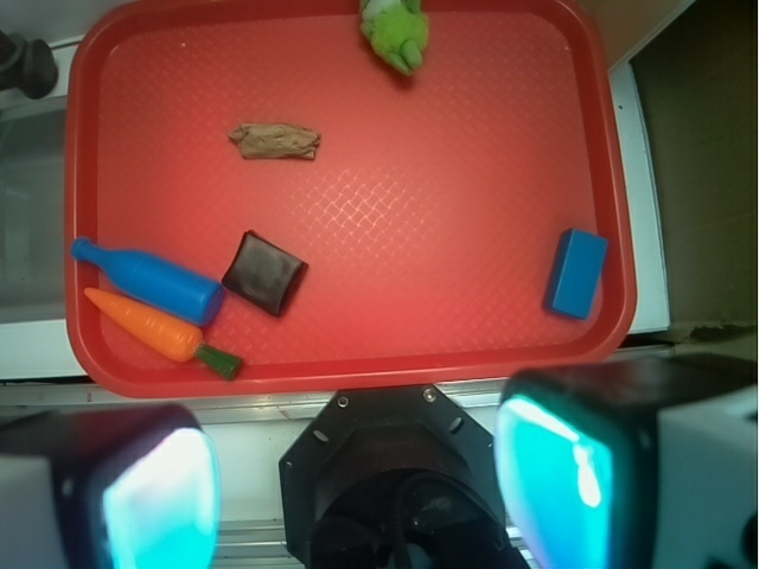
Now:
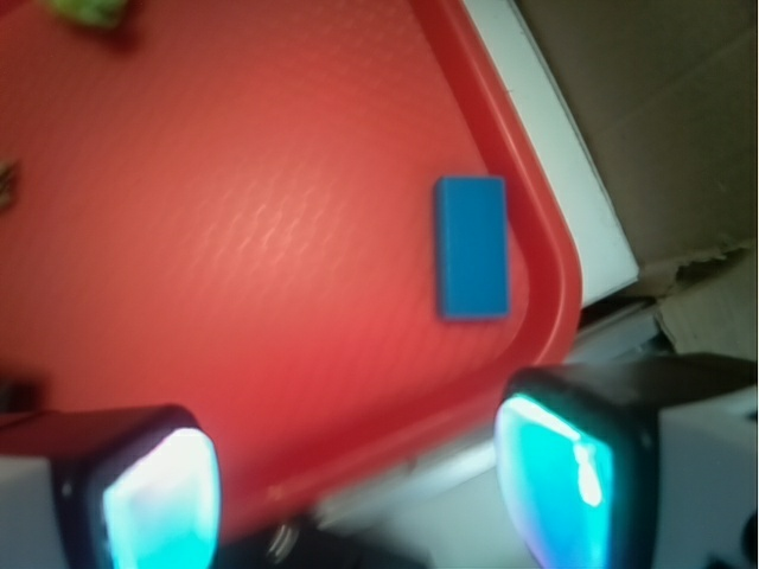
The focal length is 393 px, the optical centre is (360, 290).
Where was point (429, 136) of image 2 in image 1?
[569, 200]
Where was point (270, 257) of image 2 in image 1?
[456, 242]
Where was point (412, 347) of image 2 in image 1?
[521, 322]
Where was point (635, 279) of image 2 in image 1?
[666, 328]
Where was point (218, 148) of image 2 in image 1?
[444, 168]
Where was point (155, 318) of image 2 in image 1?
[381, 254]
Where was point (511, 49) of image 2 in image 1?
[635, 161]
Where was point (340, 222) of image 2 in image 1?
[502, 234]
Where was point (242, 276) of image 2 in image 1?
[437, 247]
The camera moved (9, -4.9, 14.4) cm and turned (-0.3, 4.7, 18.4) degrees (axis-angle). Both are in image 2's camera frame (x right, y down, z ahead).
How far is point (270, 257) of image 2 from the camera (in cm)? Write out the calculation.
In image 1: (456, 242)
Lens distortion: small
With the camera's turn undone = (456, 242) rotated by (0.3, -4.7, -18.4) degrees = (403, 218)
Disparity in x = 403 - 270 = 133 px
Pixels from centre = 403 - 360 = 43 px
Depth = (focal length · move right - pixels from centre · move ahead) / disparity = (393 · 9 - 43 · 14.4) / 133 = (3537 - 619.2) / 133 = 2917.8 / 133 = 21.9 cm
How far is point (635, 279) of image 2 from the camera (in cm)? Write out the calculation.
In image 1: (666, 328)
Lens distortion: too large to triangulate
Depth by eye ≈ 24.2 cm
